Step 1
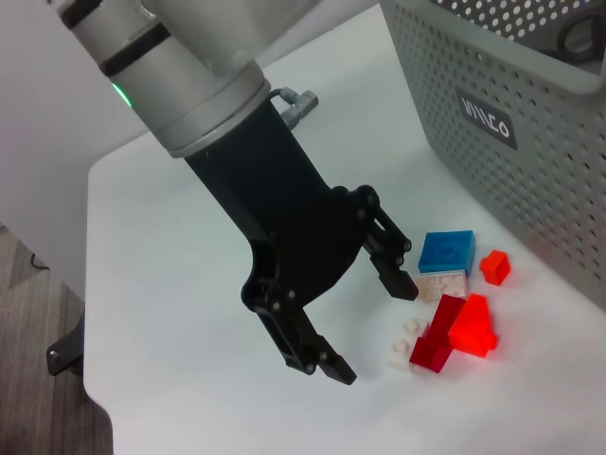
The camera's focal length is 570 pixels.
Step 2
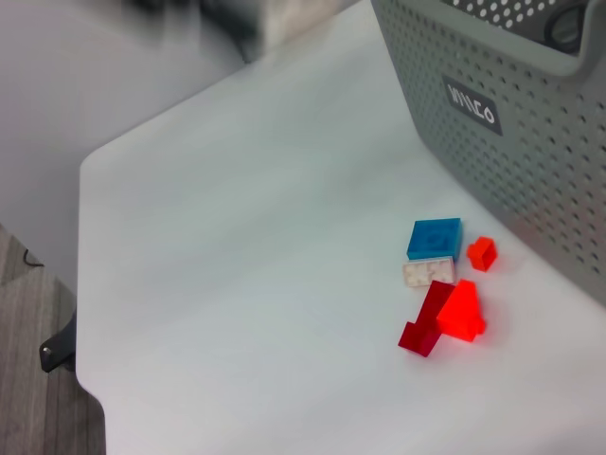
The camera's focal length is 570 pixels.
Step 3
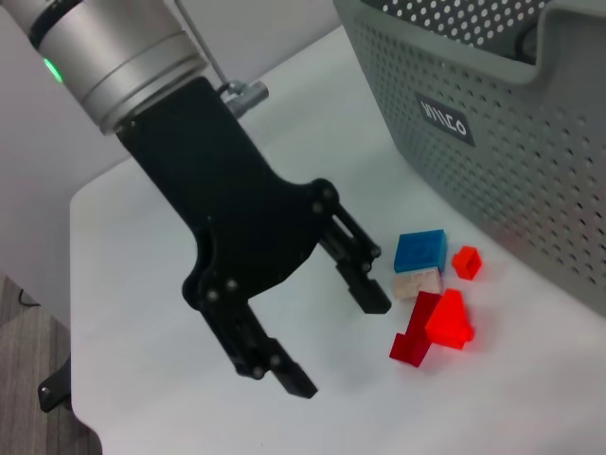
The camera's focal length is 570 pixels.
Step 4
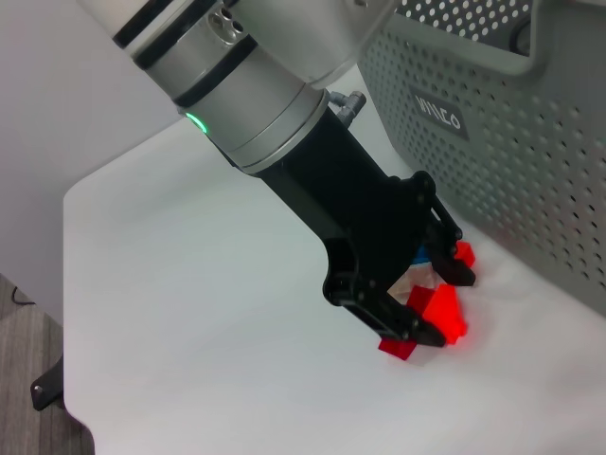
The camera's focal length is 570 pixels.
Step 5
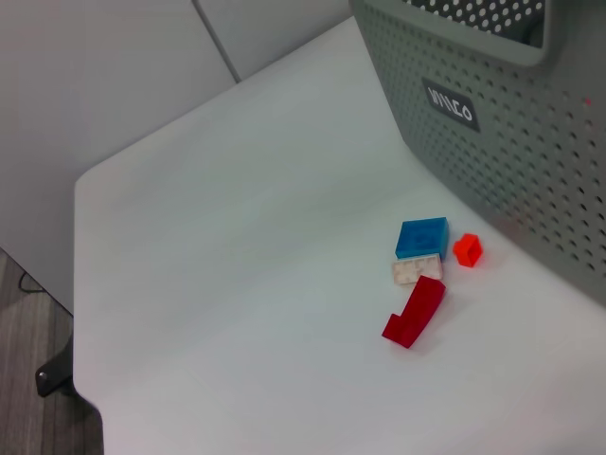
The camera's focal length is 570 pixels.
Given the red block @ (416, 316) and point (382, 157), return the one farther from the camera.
Point (382, 157)
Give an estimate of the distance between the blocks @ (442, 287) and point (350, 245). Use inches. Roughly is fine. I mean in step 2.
4 in
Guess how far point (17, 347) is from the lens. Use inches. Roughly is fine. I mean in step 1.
69 in
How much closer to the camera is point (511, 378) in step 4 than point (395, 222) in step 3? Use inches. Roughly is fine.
5 in
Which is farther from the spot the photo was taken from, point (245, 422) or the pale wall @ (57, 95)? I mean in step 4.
The pale wall @ (57, 95)
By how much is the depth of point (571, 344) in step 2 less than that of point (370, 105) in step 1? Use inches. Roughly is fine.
10 in
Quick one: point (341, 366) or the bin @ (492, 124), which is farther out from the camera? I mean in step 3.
Point (341, 366)
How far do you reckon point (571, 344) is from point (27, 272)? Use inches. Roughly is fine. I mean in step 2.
79 in
